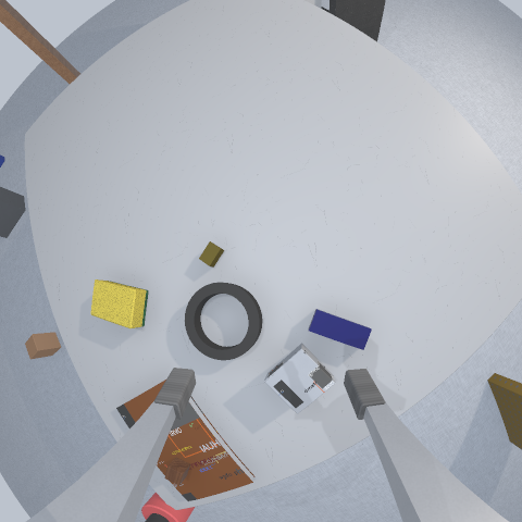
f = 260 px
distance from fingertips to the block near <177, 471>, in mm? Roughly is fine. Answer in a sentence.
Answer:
Measured at the fingertips, my distance to the block near <177, 471> is 356 mm.
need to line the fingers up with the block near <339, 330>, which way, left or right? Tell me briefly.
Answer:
The block near <339, 330> is positioned to the gripper's right.
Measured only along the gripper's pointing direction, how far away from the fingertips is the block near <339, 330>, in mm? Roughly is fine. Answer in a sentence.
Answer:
The forward distance from the fingertips along the tool axis to the block near <339, 330> is 205 mm.
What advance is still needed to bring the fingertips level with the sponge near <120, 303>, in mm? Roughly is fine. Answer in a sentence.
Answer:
Measured along the approach axis, the fingertips are short of the sponge near <120, 303> by 236 mm.
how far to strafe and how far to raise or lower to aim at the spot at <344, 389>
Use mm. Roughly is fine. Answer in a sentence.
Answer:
Aligning the claw with the spot at <344, 389> in the gripper's frame takes 102 mm right and 167 mm down.
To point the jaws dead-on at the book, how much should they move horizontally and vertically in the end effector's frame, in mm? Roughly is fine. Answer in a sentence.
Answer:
For the TCP to aim directly at the book, the required in-plane correction is 118 mm left and 279 mm down.
